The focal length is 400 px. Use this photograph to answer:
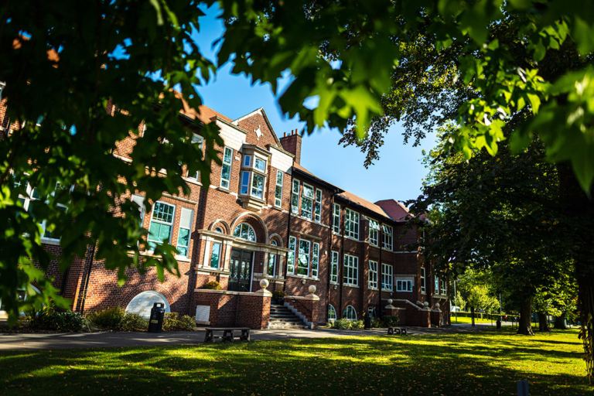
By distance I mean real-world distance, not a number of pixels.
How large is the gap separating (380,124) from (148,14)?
10891 mm

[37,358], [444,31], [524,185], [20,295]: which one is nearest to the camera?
[444,31]

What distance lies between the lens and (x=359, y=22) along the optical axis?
6.70 feet

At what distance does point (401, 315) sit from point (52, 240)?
991 inches

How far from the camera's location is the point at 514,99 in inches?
153

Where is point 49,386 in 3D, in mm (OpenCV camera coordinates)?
(-3474, 2648, 5621)

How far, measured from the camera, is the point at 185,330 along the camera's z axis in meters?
15.5

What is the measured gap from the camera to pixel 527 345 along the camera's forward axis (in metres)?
18.5

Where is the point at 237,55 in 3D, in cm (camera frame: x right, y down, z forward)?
(-38, -92, 257)

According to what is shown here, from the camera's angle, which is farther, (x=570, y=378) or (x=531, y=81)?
(x=570, y=378)

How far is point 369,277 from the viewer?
3116 centimetres

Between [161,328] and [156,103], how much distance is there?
12691 mm

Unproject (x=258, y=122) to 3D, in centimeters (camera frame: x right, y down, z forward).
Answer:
(-219, -431, 2288)

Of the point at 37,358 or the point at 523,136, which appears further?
the point at 37,358

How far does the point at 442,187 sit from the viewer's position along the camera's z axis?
9.91m

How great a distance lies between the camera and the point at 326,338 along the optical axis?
52.8ft

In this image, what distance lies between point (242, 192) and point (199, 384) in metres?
14.7

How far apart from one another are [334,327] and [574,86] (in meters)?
23.4

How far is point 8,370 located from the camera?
246 inches

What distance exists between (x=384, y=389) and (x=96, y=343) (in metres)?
7.31

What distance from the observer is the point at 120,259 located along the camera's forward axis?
262 cm

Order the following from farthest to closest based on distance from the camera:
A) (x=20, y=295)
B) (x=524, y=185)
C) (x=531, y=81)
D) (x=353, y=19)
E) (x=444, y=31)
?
(x=20, y=295)
(x=524, y=185)
(x=531, y=81)
(x=444, y=31)
(x=353, y=19)

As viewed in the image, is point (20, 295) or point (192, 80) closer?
point (192, 80)
